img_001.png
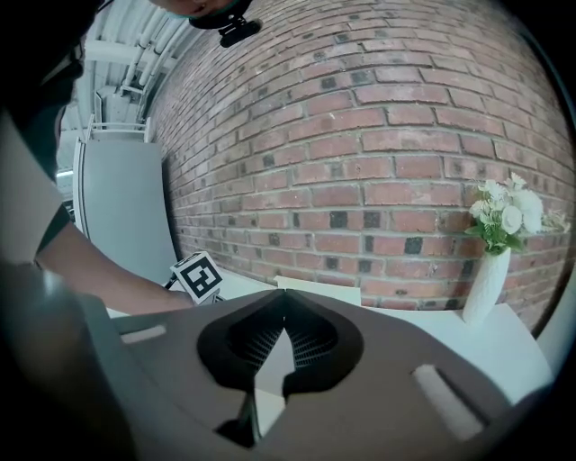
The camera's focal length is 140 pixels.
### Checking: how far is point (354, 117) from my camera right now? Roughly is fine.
approx. 239 mm

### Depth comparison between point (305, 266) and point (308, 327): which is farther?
point (305, 266)

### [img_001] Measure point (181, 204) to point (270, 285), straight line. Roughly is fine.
approx. 705 mm

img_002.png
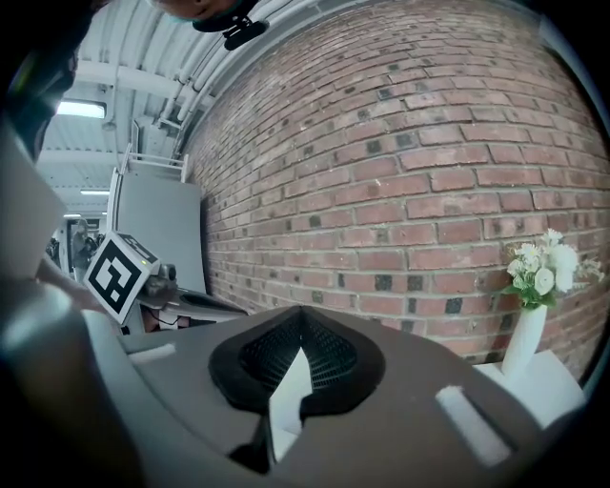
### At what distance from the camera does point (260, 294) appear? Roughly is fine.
approx. 580 mm

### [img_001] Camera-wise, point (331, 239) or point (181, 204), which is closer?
point (331, 239)

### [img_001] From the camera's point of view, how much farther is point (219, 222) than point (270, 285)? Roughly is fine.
approx. 84 mm

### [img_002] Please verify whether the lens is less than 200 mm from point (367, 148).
nope

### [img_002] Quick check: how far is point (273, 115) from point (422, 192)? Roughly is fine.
approx. 641 mm

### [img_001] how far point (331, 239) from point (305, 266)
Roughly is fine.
approx. 114 mm

